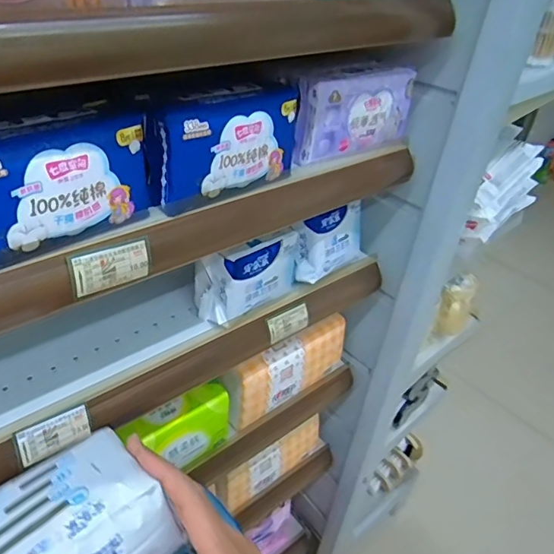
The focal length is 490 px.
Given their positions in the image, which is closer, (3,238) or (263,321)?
(3,238)

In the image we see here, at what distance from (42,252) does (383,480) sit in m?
1.03

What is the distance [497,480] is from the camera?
1.71m

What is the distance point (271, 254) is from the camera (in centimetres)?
51.8

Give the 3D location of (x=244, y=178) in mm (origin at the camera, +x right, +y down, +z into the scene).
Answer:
(-29, -87, 423)

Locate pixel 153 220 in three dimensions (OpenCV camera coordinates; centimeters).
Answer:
(-10.2, -4.8, 39.2)

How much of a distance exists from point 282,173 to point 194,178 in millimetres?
105

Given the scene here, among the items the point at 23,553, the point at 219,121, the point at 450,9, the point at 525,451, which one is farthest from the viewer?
the point at 525,451

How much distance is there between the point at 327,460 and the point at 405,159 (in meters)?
0.58

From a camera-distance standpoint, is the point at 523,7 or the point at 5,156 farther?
the point at 523,7

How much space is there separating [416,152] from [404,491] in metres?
0.94

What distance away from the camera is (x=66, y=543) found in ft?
0.92

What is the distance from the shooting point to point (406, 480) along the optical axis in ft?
4.12

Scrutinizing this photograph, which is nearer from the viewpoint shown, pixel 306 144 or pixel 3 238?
pixel 3 238

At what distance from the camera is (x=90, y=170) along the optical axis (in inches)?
12.67

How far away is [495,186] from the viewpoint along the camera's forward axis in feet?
2.33

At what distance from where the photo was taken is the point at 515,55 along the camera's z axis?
52.4cm

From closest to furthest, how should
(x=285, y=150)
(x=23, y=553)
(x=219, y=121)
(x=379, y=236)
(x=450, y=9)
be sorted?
1. (x=23, y=553)
2. (x=219, y=121)
3. (x=285, y=150)
4. (x=450, y=9)
5. (x=379, y=236)

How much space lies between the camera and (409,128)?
622mm

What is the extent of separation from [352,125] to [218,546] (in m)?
0.40

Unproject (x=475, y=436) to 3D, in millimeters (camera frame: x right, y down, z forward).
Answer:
(633, 507, 1752)

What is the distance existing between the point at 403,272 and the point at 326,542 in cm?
68.0

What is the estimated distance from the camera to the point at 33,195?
0.30 m
